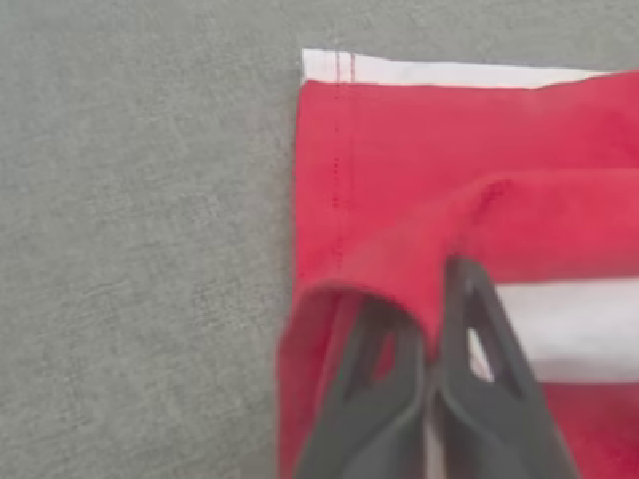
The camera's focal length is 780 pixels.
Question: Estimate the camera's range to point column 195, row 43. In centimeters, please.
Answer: Approximately 28.1 cm.

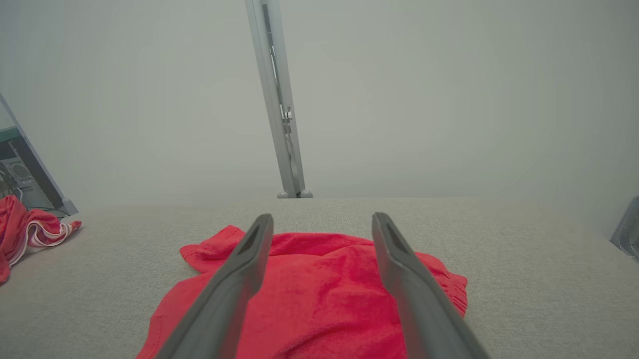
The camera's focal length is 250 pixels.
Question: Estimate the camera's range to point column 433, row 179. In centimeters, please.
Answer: Approximately 70.9 cm.

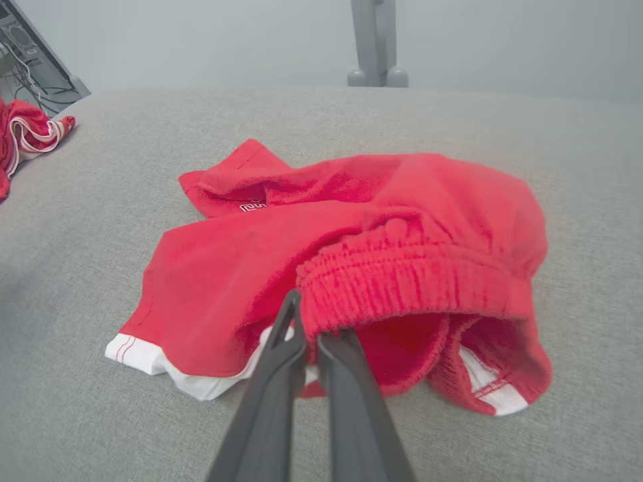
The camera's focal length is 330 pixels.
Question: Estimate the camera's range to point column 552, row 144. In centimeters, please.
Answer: Approximately 28.2 cm.

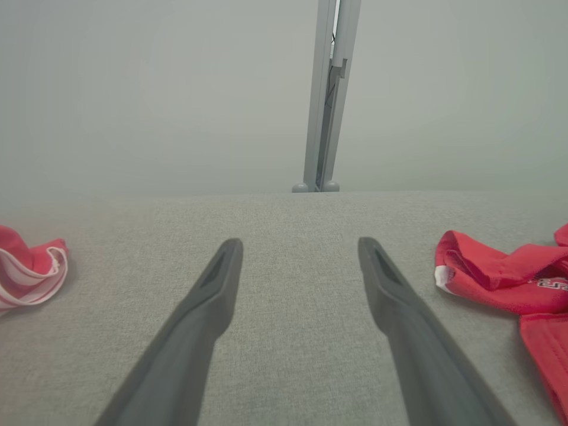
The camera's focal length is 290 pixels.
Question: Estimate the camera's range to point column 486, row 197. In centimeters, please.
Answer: Approximately 40.8 cm.

